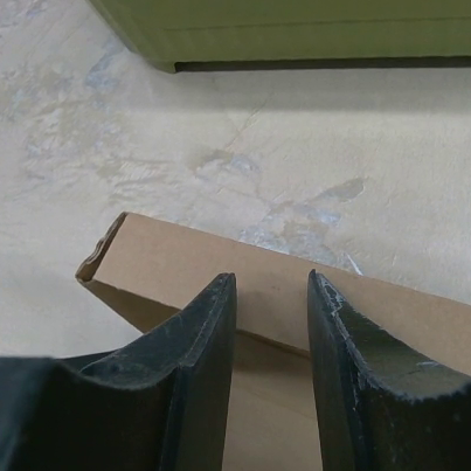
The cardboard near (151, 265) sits 44 mm from the gripper's fingertips.
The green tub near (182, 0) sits 206 mm from the gripper's fingertips.
